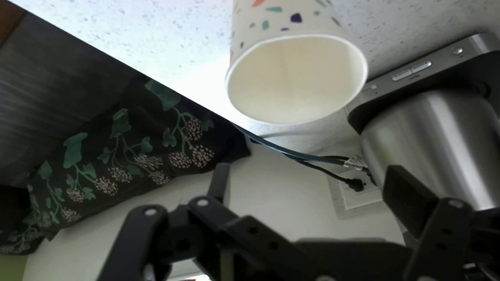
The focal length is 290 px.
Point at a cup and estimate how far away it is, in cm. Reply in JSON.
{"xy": [297, 72], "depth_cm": 20.9}
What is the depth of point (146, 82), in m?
0.80
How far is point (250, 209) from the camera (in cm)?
71.1
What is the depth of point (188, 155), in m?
0.76
